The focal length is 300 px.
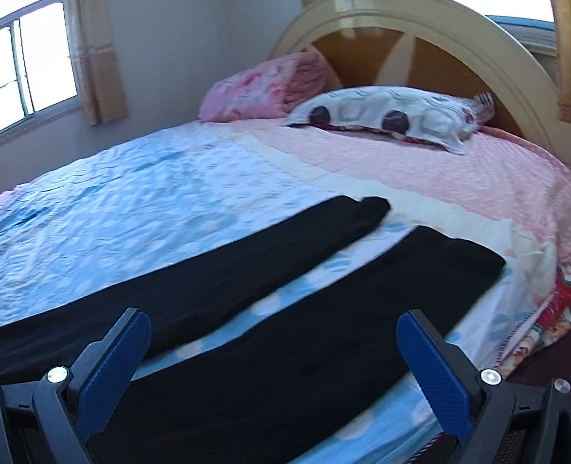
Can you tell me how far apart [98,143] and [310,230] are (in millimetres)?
2251

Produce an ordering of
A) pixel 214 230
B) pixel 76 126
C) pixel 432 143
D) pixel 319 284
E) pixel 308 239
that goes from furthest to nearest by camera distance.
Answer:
pixel 76 126 > pixel 432 143 > pixel 214 230 > pixel 308 239 > pixel 319 284

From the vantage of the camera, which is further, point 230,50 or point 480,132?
point 230,50

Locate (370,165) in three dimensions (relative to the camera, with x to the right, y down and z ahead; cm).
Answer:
(18.3, -14.1, 61.0)

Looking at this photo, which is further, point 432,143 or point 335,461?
point 432,143

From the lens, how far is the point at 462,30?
692mm

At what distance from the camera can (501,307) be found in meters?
0.205

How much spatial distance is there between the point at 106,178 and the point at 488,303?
101.0cm

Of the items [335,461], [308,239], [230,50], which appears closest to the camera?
[335,461]

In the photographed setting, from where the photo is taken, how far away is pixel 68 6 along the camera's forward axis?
1.277 metres

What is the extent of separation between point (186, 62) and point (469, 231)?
8.012 ft

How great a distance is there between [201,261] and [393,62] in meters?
1.081

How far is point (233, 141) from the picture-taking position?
0.915m

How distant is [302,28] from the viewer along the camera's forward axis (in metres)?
1.319

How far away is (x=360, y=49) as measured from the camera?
1098 millimetres

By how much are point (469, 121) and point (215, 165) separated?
0.695m

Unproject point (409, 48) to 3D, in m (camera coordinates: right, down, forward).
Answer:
(0.475, -0.685, 0.903)

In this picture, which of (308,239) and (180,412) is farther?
(308,239)

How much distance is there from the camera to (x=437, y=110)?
64.3cm

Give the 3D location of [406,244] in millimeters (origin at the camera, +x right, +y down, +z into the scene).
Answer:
(132, 14, 308)

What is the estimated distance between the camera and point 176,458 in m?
0.174

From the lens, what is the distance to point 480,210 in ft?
1.100

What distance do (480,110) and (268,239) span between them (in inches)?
30.81
